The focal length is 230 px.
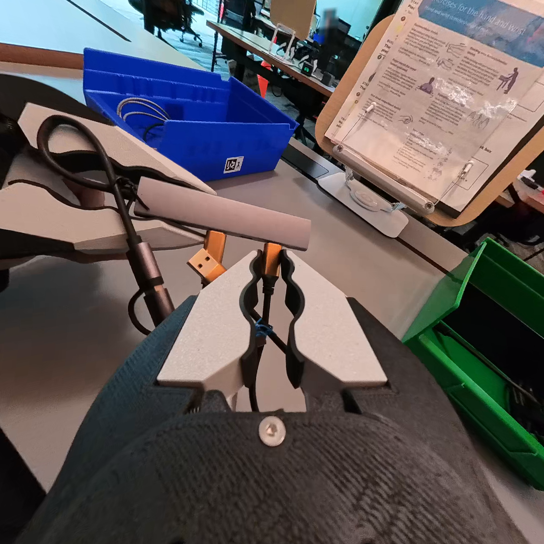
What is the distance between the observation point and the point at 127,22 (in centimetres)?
80.4

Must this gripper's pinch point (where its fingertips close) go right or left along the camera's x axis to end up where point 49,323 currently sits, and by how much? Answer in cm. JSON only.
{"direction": "left", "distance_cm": 19.0}

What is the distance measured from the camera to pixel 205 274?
128 mm

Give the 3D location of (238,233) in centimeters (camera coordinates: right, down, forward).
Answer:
(-2.1, -2.3, 13.9)

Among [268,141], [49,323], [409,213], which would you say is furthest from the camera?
[409,213]

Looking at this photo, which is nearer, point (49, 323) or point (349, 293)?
point (49, 323)

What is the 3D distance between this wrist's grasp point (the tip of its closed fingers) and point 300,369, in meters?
0.093

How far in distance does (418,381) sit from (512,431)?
282mm

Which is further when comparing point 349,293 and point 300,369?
point 349,293

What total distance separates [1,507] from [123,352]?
101 millimetres

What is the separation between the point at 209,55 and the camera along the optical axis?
3.983 meters

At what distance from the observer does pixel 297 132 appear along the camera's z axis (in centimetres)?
262.3

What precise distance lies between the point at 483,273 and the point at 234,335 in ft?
1.732

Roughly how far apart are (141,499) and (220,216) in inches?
4.71

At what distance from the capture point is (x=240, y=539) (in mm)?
37

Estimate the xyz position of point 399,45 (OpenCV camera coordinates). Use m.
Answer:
(0.217, -0.386, 0.389)

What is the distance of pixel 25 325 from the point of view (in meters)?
0.188

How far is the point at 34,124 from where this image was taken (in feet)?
0.385

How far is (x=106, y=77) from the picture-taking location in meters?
0.362

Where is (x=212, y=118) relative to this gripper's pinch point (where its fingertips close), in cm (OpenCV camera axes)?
(-13.7, -34.0, 37.6)

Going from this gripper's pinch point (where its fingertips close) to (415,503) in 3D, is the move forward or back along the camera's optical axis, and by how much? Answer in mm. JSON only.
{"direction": "back", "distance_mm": 112}

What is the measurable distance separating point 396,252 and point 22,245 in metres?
0.521

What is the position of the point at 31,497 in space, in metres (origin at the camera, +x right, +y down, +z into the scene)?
(-0.151, 0.141, 0.143)

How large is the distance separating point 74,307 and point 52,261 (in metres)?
0.060

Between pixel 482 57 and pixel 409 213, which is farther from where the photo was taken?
pixel 409 213

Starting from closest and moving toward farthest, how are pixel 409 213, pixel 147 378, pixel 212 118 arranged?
1. pixel 147 378
2. pixel 212 118
3. pixel 409 213

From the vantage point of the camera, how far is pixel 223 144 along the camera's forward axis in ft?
1.177
